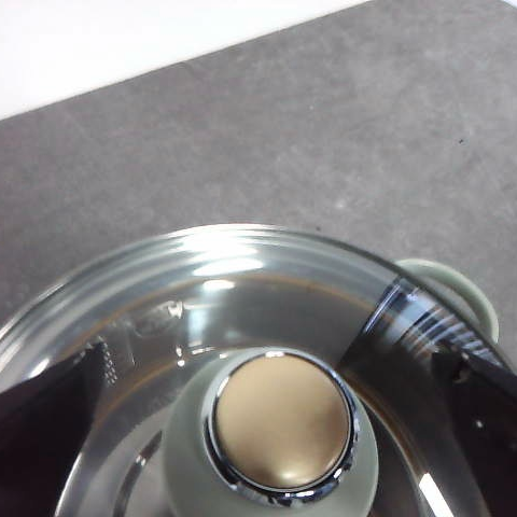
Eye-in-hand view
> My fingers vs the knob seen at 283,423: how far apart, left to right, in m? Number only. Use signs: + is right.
+0.004
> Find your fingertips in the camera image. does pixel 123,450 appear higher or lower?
lower
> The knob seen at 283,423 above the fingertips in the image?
no
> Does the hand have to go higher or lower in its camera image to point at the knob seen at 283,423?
down
